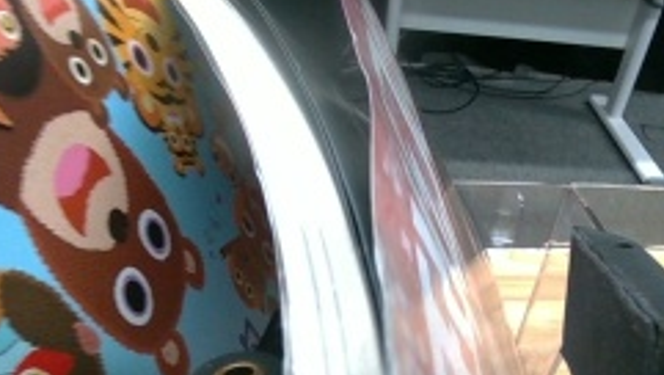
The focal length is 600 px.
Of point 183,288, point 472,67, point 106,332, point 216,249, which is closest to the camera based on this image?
point 106,332

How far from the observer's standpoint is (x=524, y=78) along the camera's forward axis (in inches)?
81.50

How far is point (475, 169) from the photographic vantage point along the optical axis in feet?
5.29

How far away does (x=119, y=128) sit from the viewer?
5.35 inches

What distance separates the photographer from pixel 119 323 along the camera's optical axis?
0.373 ft

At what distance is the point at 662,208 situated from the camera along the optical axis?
0.27 meters

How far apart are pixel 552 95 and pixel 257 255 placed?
6.509 feet

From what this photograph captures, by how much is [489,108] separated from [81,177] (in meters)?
1.86

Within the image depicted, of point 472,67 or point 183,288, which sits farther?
point 472,67

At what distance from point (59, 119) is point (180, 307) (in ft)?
0.15

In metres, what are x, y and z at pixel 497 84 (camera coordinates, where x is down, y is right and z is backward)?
(-0.352, 0.567, -2.021)

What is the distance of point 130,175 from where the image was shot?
0.439 feet

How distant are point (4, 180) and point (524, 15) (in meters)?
1.79

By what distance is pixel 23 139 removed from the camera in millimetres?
107

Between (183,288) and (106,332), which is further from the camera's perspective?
(183,288)

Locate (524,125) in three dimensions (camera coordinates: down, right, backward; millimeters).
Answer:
(-192, 598, -1811)

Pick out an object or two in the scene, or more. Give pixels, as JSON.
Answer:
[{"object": "thick red-covered book", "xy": [422, 285]}]

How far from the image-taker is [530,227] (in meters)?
0.27
